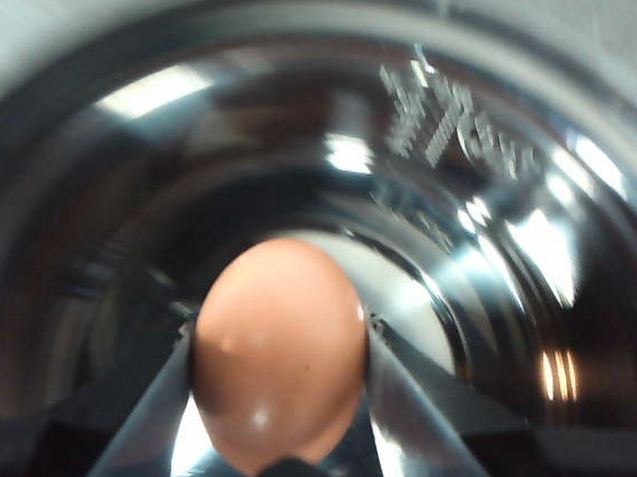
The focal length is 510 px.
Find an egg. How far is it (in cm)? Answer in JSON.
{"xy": [280, 336], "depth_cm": 11.1}
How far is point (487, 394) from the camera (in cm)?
20.0
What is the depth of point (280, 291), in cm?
11.7
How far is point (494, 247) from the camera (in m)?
0.185
